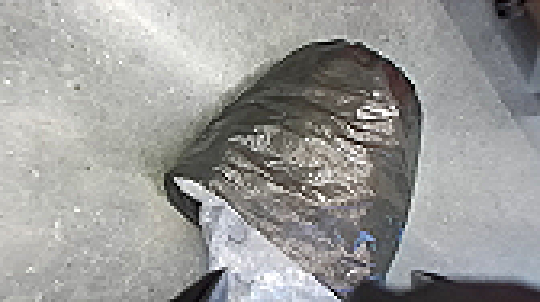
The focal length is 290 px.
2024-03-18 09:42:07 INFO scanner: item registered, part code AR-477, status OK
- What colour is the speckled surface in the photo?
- Light grey
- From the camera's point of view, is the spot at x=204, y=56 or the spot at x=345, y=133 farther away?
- That's the spot at x=204, y=56.
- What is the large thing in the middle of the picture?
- A dark, shiny, wrinkled object, possibly a bag
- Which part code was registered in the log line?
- The part code registered was AR-477.
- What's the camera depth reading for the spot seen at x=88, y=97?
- 35.1 cm from the camera.
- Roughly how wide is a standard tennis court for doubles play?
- A doubles tennis court is about 11 metres wide.
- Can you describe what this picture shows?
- A dark, shiny, wrinkled object with pale material at its lower end lies on a light grey speckled surface.
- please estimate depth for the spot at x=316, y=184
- Close to 30.6 cm.
